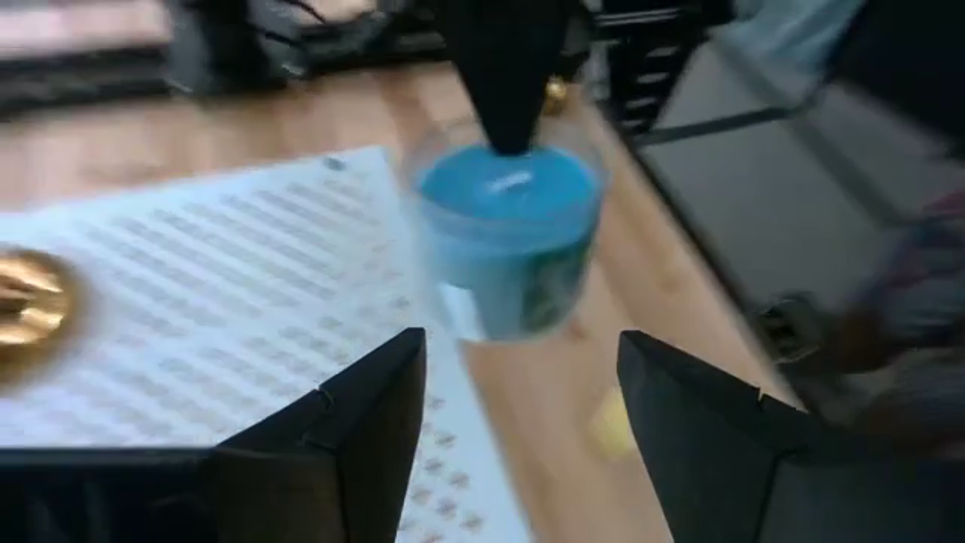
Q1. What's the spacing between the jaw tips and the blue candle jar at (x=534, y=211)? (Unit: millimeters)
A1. I estimate 38 mm.

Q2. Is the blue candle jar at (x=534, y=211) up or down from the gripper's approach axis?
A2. Shift up.

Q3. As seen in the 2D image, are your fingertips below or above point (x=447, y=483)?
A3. In the 2D image, the fingertips are above point (x=447, y=483).

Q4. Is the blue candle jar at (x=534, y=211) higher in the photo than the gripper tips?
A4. Yes.

